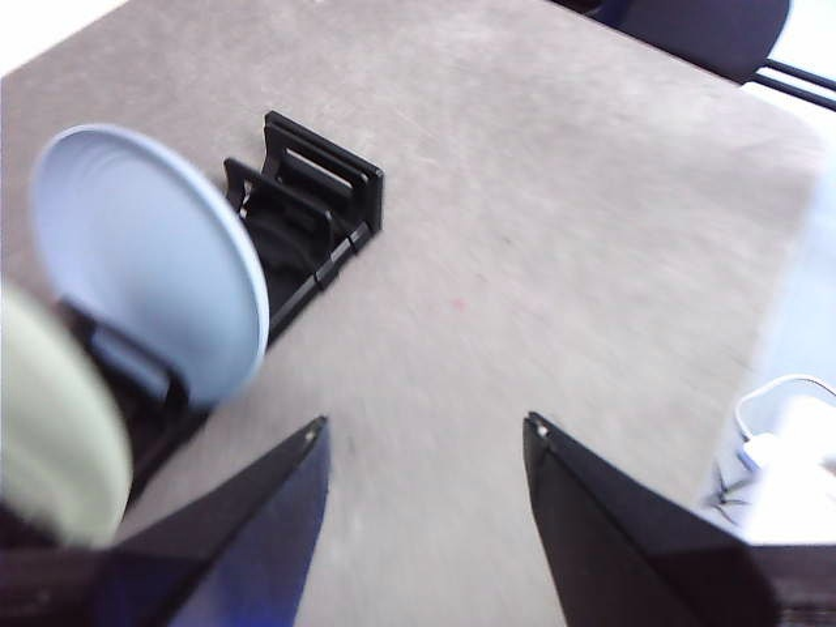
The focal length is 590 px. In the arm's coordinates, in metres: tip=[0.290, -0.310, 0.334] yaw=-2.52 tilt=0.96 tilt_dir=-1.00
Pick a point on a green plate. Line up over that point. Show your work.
Green plate: at (52, 431)
Where the gripper would land: (399, 623)
Offset right in the picture ≈ -0.215 m
Offset up in the picture ≈ 0.094 m
Picture right, in the arm's axes = (cos(yaw), sin(yaw)) = (cos(-2.52), sin(-2.52)) = (-0.813, -0.582)
Picture up, in the arm's axes = (-sin(yaw), cos(yaw)) = (0.582, -0.813)
Move = offset right × picture right + offset up × picture up = -0.215 × (-0.813, -0.582) + 0.094 × (0.582, -0.813) = (0.230, 0.049) m
New position = tip + move = (0.290, -0.310) + (0.230, 0.049) = (0.520, -0.261) m
Distance to move = √(0.230² + 0.049²) = 0.235 m
Lined up to begin with (within 0.02 m)? 0.235 ≥ 0.02, so no
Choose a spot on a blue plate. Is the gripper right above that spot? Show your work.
Blue plate: at (152, 261)
Where the gripper would land: (399, 623)
Offset right in the picture ≈ -0.176 m
Offset up in the picture ≈ 0.208 m
Picture right, in the arm's axes = (cos(yaw), sin(yaw)) = (cos(-2.52), sin(-2.52)) = (-0.813, -0.582)
Picture up, in the arm's axes = (-sin(yaw), cos(yaw)) = (0.582, -0.813)
Move = offset right × picture right + offset up × picture up = -0.176 × (-0.813, -0.582) + 0.208 × (0.582, -0.813) = (0.264, -0.067) m
New position = tip + move = (0.290, -0.310) + (0.264, -0.067) = (0.554, -0.377) m
Distance to move = √(0.264² + (-0.067)²) = 0.272 m
Lined up (within 0.02 m)? 0.272 ≥ 0.02, so no
